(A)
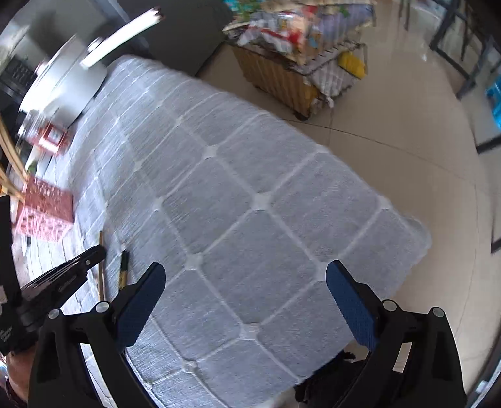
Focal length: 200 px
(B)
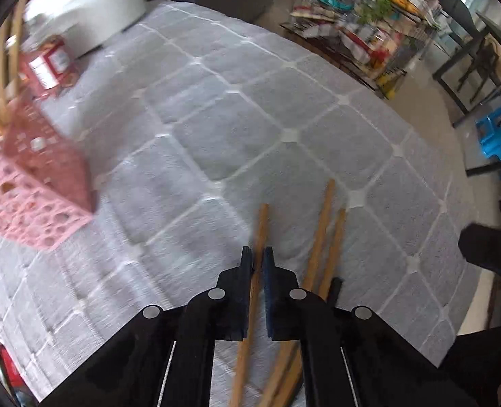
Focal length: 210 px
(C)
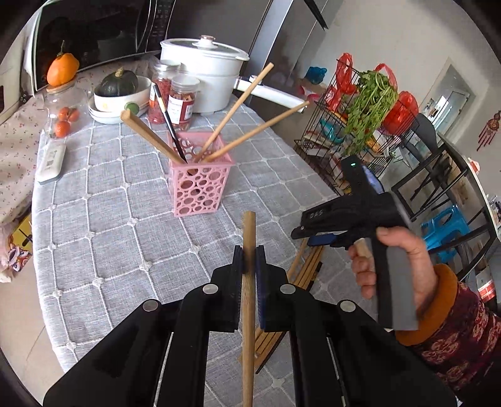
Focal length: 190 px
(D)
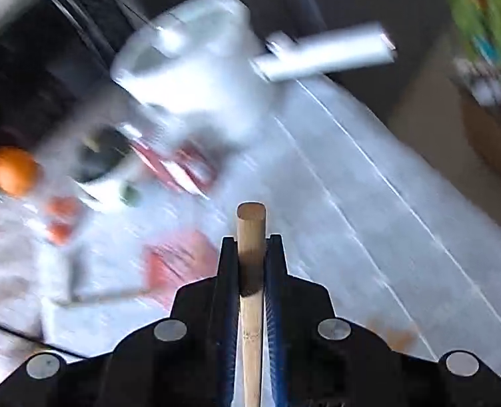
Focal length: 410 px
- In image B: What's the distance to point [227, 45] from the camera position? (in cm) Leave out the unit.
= 19.3
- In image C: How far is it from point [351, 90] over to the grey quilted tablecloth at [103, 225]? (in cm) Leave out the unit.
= 71.5
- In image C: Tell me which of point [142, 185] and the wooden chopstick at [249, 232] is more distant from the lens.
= point [142, 185]
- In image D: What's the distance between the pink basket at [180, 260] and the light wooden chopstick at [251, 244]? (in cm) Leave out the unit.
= 34.7
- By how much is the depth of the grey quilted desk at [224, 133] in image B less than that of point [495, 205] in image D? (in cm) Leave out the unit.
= 56.5
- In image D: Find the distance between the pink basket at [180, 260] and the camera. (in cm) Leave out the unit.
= 45.7
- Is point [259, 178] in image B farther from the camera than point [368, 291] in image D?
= No.
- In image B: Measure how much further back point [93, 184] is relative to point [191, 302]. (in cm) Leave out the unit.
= 6.6
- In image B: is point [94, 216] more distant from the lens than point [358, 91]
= No.
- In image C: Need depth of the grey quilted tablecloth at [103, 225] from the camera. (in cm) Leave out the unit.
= 21.5
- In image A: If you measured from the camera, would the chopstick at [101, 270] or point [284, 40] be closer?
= chopstick at [101, 270]
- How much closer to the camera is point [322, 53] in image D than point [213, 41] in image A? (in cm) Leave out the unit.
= 10.6
